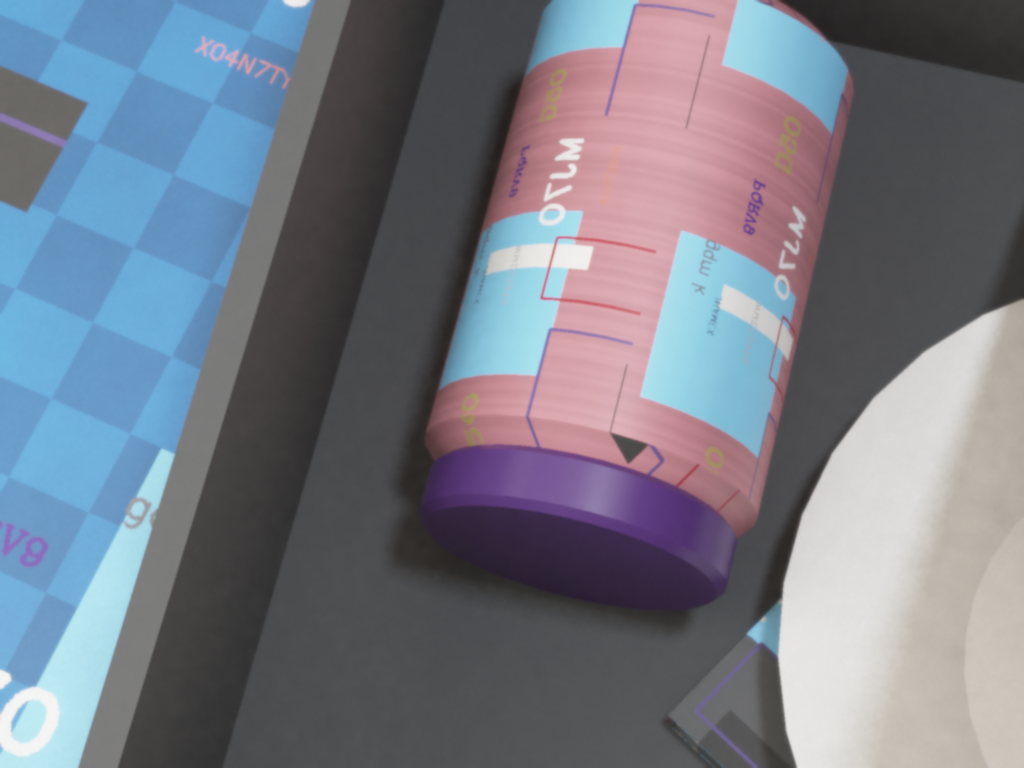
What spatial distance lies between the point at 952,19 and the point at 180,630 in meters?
0.265

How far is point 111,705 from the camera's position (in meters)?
0.496

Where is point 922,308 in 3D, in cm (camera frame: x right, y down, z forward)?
(10.7, -2.0, 64.6)

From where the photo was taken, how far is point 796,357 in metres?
0.642

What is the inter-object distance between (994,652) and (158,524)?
0.690ft

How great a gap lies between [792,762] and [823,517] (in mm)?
59

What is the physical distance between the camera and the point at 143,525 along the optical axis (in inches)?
24.91

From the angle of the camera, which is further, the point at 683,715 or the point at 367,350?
the point at 367,350

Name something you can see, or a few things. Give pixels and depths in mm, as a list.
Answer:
- jar [637, 298]: 562 mm

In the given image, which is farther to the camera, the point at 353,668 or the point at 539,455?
the point at 353,668

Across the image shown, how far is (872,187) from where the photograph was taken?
65.7 centimetres

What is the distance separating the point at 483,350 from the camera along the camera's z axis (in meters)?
0.572

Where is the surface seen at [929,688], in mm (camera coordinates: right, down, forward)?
(99, 72, 589)

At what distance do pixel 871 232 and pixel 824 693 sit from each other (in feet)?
0.440

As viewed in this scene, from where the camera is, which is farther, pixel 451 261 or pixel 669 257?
pixel 451 261

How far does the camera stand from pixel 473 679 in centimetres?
61.5

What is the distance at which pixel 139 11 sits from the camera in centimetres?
68.1

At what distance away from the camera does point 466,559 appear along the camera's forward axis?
607 mm
